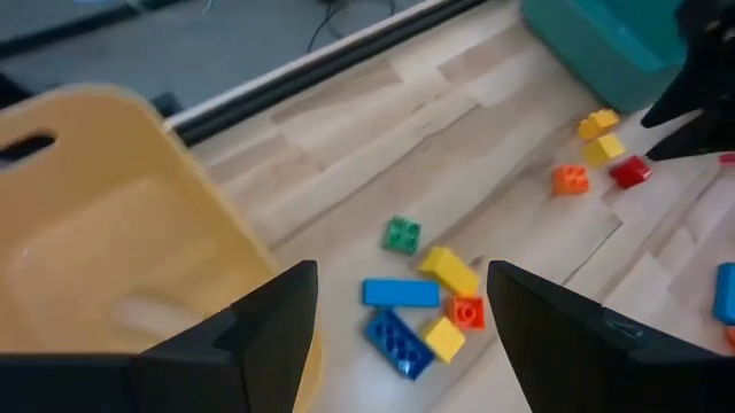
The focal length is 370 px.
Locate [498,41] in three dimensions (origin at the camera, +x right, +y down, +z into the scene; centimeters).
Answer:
(18.5, -24.3, 53.3)

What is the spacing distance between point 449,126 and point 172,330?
1.213ft

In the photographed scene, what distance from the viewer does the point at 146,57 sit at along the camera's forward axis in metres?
1.35

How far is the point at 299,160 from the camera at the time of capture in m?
0.41

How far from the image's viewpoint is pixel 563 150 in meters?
0.49

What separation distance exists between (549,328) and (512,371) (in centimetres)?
34.8

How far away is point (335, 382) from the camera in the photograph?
340mm

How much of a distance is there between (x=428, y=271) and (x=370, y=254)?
0.06m

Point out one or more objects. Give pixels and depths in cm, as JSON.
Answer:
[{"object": "blue bar", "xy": [401, 291], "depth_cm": 36.5}]

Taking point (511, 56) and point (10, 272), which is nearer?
point (10, 272)

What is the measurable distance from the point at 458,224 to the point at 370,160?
0.406 feet

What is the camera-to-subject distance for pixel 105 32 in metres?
1.35

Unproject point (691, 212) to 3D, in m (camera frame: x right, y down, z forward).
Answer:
(0.435, 0.003, 0.498)

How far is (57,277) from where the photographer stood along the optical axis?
319mm

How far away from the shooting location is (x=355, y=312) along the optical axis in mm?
365

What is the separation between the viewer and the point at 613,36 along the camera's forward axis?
585 millimetres

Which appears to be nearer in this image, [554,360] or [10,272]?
[554,360]

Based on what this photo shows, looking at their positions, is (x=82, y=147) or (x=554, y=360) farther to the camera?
(x=82, y=147)
